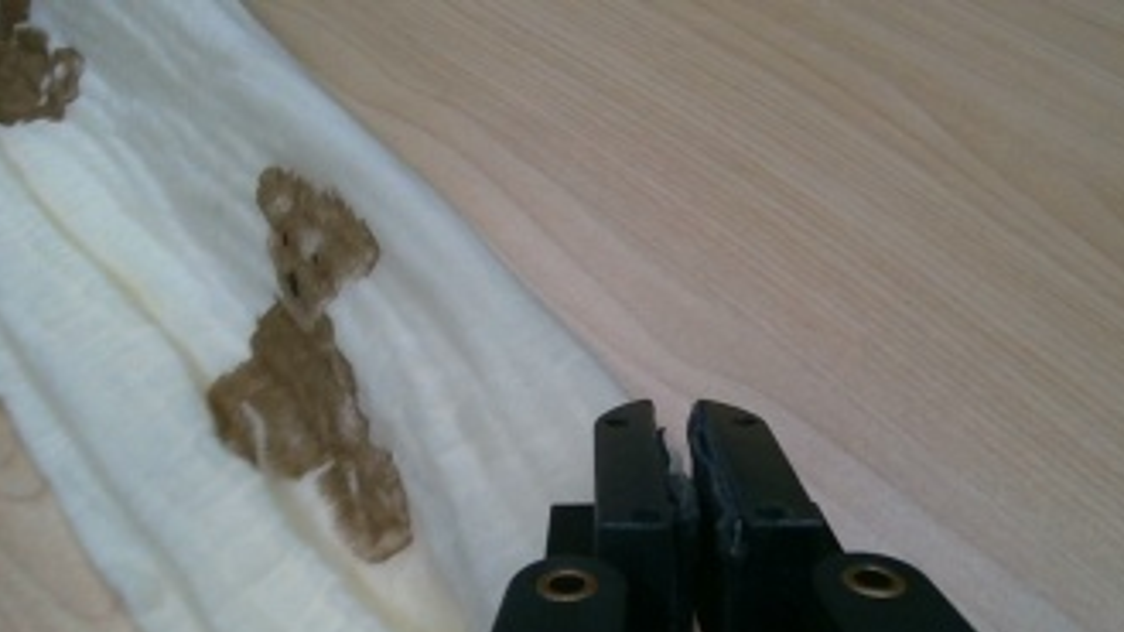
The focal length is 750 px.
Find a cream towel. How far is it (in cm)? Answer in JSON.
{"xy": [80, 227], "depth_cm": 19.7}
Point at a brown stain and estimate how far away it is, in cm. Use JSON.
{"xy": [292, 421], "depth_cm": 16.4}
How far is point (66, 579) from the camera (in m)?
0.149
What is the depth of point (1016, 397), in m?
0.162
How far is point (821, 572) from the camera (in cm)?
7.0
